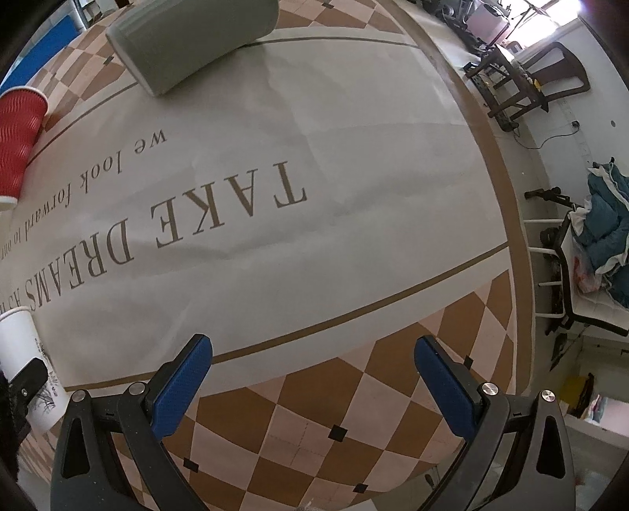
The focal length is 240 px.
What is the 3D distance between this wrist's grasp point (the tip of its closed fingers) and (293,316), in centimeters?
1.7

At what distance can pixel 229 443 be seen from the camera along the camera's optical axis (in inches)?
5.12

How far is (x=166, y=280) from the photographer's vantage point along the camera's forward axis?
126 millimetres

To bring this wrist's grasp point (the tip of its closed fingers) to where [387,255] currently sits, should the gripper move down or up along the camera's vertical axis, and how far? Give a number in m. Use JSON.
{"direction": "up", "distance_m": 0.044}

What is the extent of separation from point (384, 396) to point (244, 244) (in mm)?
138

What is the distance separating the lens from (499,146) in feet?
0.57

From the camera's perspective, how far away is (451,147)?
16.1cm

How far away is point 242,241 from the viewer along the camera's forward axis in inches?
5.27

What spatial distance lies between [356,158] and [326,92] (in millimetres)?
58

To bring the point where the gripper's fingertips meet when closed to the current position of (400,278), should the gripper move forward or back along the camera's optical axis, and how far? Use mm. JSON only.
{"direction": "forward", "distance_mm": 22}

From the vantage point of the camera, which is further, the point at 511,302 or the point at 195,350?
the point at 511,302

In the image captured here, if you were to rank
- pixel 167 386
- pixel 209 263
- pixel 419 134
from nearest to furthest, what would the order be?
pixel 167 386 < pixel 209 263 < pixel 419 134

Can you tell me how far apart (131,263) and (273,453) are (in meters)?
0.16

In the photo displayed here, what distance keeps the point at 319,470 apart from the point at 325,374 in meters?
0.09

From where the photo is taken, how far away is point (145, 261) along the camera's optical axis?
4.84 inches

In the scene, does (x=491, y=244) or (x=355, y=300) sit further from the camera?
(x=491, y=244)

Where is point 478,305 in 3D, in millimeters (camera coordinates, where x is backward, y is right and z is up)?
(-164, 136, -31)

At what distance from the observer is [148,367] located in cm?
12.2

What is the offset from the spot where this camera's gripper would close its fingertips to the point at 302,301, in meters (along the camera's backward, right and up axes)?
(-0.011, -0.007, 0.017)

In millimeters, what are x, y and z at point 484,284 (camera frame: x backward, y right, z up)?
(-166, 144, -15)

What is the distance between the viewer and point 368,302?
14.7 centimetres

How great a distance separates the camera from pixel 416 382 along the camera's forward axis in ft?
0.51

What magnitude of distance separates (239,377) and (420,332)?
4.87 inches

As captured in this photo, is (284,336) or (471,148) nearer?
(284,336)

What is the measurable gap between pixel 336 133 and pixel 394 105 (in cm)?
6.2

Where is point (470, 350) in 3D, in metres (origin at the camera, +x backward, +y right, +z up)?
(-0.164, 0.133, -0.070)

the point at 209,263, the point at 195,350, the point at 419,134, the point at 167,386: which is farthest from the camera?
the point at 419,134
